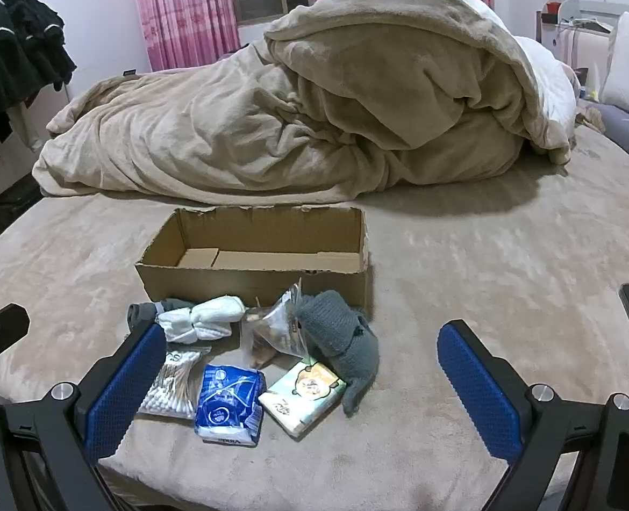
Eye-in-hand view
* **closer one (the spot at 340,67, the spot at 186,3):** spot at 340,67
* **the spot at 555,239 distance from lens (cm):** 40.4
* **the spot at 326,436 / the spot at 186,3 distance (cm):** 314.7
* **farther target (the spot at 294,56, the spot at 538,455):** spot at 294,56
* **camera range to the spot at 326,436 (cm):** 25.5
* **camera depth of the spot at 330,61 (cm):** 38.8
